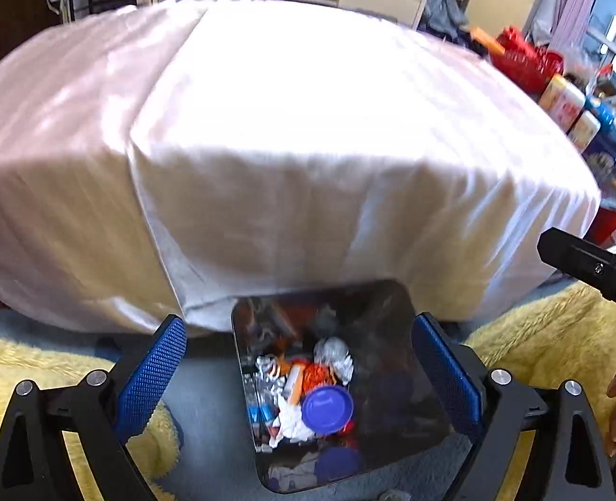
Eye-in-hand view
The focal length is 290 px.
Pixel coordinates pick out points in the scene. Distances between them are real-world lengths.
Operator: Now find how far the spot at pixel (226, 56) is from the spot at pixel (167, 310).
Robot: 27.3 cm
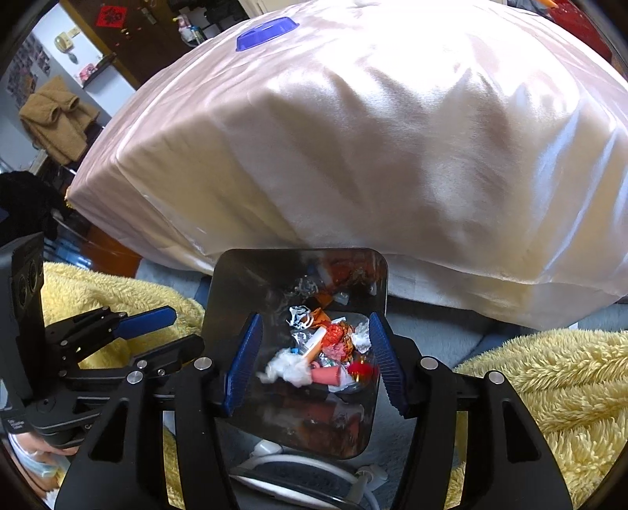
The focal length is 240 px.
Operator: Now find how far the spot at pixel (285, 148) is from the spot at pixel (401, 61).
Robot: 8.3 cm
